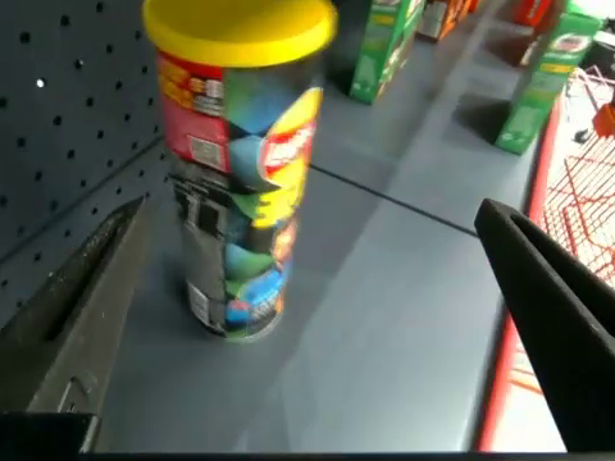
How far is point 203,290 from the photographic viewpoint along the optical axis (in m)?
0.24

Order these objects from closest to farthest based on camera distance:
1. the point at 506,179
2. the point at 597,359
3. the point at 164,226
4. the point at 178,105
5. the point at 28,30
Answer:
1. the point at 597,359
2. the point at 178,105
3. the point at 28,30
4. the point at 164,226
5. the point at 506,179

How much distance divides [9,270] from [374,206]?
27.6 centimetres

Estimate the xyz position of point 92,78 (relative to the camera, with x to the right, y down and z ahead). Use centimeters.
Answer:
(-13.1, -9.3, 24.6)

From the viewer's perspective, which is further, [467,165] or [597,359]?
[467,165]

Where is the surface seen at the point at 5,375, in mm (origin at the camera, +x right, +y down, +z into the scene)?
(-50, 24, 65)

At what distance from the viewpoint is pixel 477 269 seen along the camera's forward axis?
34.6cm

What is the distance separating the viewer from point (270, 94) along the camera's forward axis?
151 mm

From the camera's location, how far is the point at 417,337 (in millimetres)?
293

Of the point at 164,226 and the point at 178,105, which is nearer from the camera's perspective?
the point at 178,105

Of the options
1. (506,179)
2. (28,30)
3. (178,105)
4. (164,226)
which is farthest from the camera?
(506,179)

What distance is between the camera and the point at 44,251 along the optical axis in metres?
0.26

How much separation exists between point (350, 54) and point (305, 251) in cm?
33.3

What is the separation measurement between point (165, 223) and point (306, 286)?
0.402 ft

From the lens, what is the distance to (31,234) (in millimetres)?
248

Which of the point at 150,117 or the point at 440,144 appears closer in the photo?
the point at 150,117

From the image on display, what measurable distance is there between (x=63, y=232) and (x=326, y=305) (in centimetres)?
18.6

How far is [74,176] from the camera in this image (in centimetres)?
26.3

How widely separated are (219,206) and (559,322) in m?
0.14

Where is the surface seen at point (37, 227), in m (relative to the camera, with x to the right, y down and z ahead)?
(-0.170, -0.002, 0.251)

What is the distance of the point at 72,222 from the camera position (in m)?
0.28

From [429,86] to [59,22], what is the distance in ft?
1.41

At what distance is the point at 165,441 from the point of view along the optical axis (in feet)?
0.73
